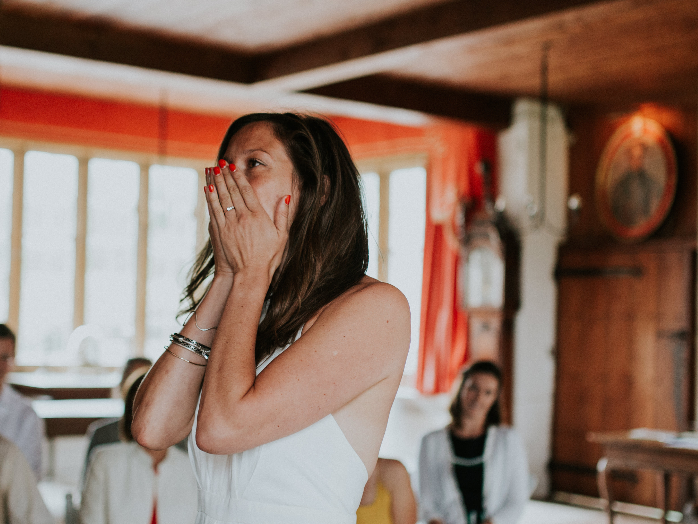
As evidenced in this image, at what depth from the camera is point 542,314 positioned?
8962 mm

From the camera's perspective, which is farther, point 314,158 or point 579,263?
point 579,263

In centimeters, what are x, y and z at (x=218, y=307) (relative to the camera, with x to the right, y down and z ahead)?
(-22, 8, 161)

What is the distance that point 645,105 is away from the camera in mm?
8728

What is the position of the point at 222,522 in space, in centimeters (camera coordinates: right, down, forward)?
(-20, 41, 153)

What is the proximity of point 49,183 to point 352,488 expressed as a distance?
9.36 meters

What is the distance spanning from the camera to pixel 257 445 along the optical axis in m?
1.44

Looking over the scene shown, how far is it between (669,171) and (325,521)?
765 centimetres

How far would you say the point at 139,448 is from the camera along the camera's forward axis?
10.3 ft

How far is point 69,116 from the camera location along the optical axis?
10.1m

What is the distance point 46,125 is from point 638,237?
5905 mm

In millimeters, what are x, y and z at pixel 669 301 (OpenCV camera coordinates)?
(2638, 328, 8316)

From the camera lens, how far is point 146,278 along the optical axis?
10.8m

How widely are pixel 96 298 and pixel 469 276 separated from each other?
4.19 m

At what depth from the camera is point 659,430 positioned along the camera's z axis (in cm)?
820

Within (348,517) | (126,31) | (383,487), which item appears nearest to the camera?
(348,517)

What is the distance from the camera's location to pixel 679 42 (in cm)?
681

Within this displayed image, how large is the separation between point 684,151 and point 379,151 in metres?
3.13

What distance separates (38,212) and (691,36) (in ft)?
21.9

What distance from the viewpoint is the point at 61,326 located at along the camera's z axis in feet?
33.9

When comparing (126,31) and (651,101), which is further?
(651,101)

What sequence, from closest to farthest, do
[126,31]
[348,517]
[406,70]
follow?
[348,517] → [126,31] → [406,70]

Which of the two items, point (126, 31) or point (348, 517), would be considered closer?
point (348, 517)
